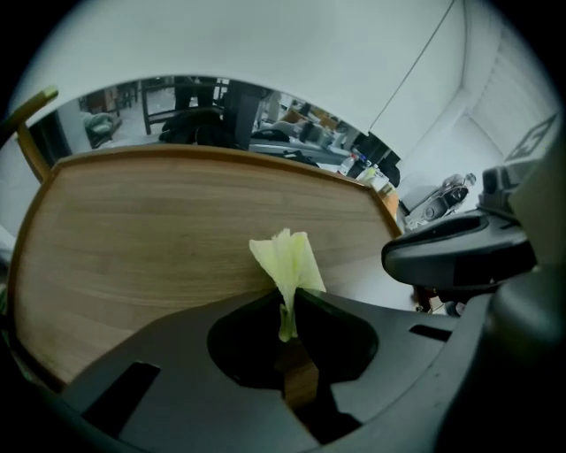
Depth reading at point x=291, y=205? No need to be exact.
about 17 cm
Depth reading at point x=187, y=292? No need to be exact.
about 8 cm
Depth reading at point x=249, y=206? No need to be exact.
about 14 cm
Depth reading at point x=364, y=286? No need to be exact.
about 14 cm
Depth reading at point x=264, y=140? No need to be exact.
about 76 cm
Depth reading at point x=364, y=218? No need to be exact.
about 21 cm
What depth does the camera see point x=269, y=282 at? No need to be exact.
about 11 cm
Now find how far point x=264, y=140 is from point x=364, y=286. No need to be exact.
about 90 cm
